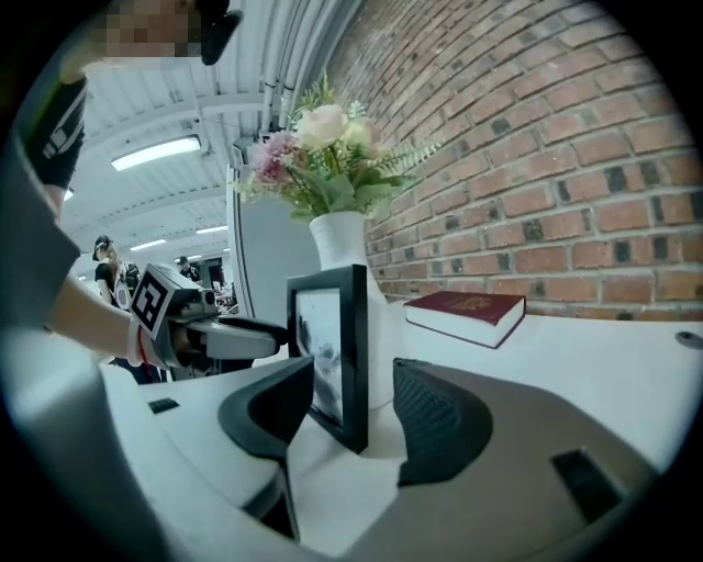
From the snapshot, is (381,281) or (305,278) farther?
(381,281)

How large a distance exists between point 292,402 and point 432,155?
0.58 metres

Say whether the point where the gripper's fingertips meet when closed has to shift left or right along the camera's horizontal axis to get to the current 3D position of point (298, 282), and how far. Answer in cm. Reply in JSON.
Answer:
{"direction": "left", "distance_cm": 4.9}

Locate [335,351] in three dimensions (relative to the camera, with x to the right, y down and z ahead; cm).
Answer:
(-1.2, 5.9, 12.0)

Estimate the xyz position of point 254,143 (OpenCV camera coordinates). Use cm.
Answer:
(-124.5, -170.8, 160.9)

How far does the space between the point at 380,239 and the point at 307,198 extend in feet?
1.88

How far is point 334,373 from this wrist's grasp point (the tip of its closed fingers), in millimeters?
30

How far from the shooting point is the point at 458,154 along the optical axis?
0.32m

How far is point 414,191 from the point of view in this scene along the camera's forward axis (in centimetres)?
47.5

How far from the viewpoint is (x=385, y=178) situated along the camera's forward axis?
0.463ft

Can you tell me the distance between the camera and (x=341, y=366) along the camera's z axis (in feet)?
0.37

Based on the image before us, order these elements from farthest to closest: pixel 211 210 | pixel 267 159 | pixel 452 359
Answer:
1. pixel 211 210
2. pixel 452 359
3. pixel 267 159

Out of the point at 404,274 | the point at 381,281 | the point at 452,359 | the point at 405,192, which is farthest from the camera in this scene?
the point at 381,281

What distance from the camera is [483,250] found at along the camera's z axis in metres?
0.33

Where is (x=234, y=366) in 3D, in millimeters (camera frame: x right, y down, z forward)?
(-134, 106, 153)

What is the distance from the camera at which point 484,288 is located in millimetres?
334

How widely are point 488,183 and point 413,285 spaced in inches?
15.00

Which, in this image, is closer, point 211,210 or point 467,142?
point 467,142

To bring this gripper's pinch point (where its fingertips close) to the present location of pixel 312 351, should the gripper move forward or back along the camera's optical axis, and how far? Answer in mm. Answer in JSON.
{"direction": "forward", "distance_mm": 41}

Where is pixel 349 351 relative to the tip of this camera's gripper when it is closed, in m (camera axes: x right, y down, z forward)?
(0.006, 0.001, 0.002)

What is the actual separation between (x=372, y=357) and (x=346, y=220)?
125 millimetres

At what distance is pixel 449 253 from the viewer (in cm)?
41.2

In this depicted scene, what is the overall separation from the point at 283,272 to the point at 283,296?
0.12 m

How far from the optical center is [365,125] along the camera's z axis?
0.11 meters

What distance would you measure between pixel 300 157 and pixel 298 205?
0.154ft

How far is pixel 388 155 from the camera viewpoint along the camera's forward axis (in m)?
0.12

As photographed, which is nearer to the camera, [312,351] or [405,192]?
[312,351]
